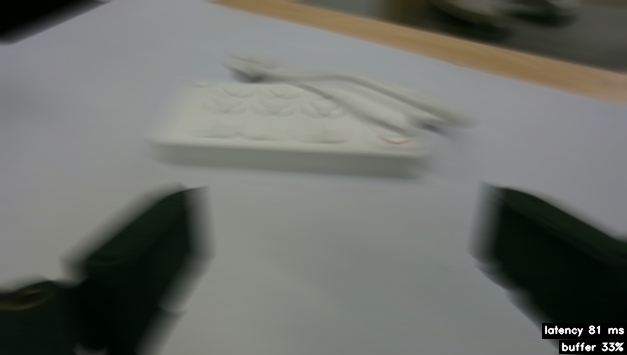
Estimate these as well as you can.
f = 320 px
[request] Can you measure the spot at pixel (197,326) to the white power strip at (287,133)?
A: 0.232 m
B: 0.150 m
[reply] B
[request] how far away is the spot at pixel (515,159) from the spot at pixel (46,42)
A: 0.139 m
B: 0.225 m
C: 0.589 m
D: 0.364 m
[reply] C
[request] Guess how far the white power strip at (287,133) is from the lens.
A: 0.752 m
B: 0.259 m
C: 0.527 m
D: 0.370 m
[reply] B
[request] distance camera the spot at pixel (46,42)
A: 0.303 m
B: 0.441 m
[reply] B
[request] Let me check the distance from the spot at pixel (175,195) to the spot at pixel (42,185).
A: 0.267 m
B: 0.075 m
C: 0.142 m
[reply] A
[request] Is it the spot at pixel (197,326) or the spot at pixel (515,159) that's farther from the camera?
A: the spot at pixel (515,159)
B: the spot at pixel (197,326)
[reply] A
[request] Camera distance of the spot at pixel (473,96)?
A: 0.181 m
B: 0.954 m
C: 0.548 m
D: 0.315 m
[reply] D
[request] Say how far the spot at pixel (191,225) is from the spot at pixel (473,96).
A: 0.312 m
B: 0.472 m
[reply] A
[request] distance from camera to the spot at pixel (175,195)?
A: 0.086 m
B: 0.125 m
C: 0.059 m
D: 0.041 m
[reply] A
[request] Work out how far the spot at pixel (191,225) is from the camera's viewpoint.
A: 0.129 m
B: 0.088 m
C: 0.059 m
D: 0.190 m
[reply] B
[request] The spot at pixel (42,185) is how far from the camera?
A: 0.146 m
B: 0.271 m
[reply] B
